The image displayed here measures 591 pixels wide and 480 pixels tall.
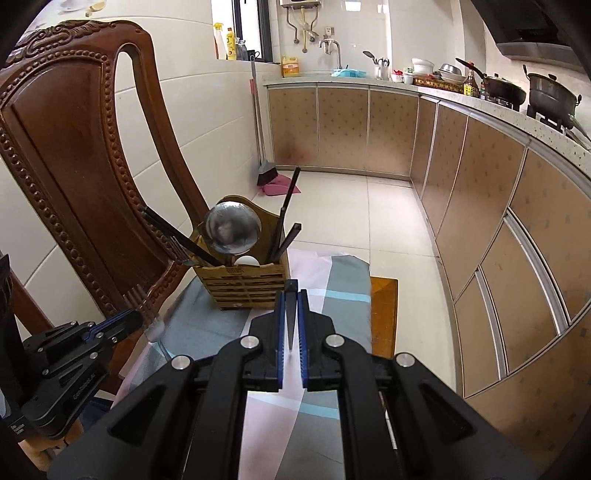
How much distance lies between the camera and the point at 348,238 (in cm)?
120.5

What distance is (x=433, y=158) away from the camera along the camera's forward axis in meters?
1.09

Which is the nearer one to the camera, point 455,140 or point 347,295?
point 347,295

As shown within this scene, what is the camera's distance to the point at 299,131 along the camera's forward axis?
1666mm

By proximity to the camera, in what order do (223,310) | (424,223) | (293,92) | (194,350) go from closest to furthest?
(194,350), (223,310), (424,223), (293,92)

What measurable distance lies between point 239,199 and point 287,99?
1.56m

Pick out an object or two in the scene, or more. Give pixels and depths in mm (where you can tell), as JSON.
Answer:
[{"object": "white tiled wall", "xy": [207, 122], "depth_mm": 933}, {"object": "fork", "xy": [142, 301]}, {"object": "carved dark-brown wooden chair", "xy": [70, 155]}, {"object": "dark-bristled broom", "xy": [266, 173], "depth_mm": 1535}, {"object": "grey-and-pink striped cloth", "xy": [332, 273], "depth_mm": 445}]

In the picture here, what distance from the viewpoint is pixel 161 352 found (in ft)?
1.09

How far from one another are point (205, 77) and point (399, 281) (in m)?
1.33

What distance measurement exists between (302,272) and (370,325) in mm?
180

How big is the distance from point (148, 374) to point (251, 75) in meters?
1.57

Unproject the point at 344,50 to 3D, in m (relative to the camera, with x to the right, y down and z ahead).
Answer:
(0.459, -1.694, 1.454)

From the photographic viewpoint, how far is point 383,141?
5.013 ft

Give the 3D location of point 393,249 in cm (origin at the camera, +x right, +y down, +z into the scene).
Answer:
(52.6, 4.7, 110.7)

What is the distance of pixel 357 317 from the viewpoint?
36.2 centimetres

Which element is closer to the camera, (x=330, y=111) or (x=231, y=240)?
(x=231, y=240)

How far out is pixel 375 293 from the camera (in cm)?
41.3

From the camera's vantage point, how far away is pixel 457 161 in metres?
0.78
